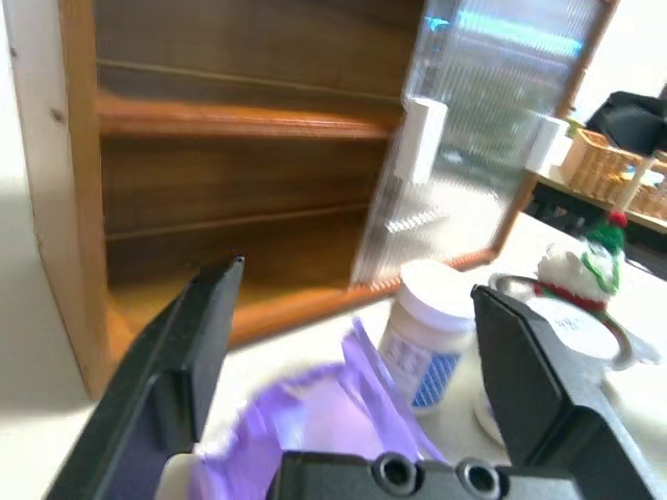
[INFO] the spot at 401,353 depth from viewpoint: 25.7 centimetres.
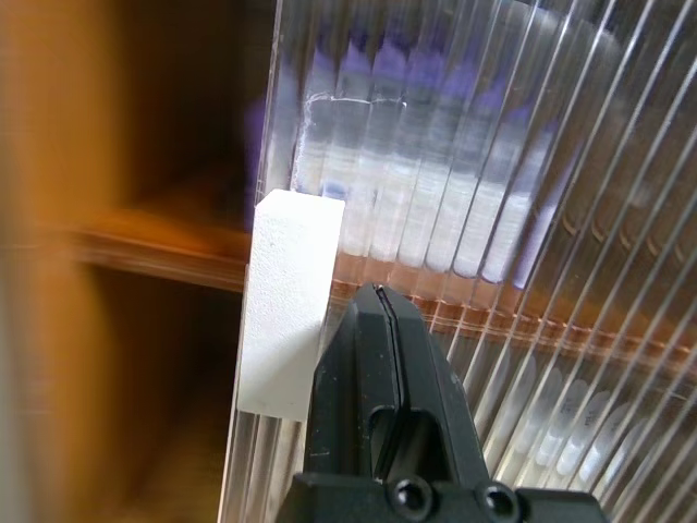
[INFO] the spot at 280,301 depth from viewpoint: 10.0 centimetres.
